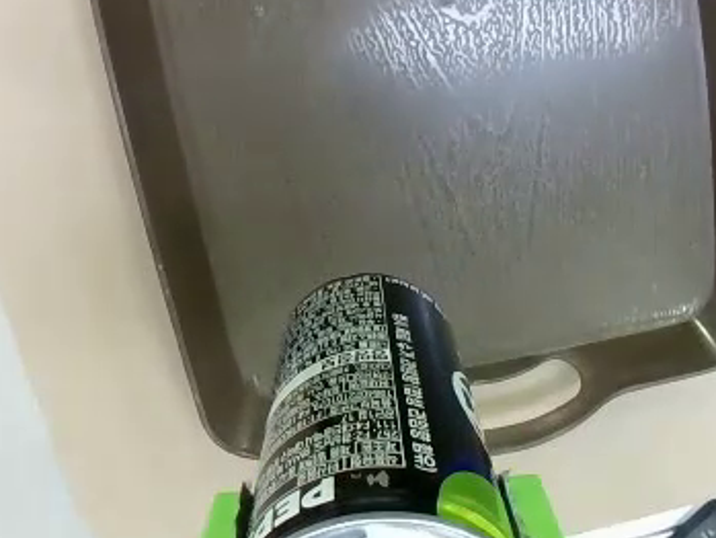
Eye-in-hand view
- range to the spot at <421, 23> (metres): 0.32
- estimated depth of the Pepsi can near <366, 415> (metres): 0.14
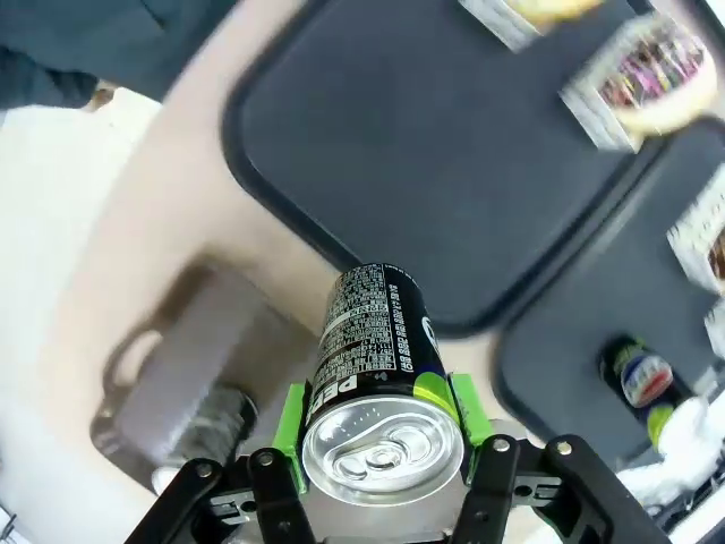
- range to the spot at <163, 342> (metres): 0.33
- estimated depth of the can near <380, 363> (metres): 0.13
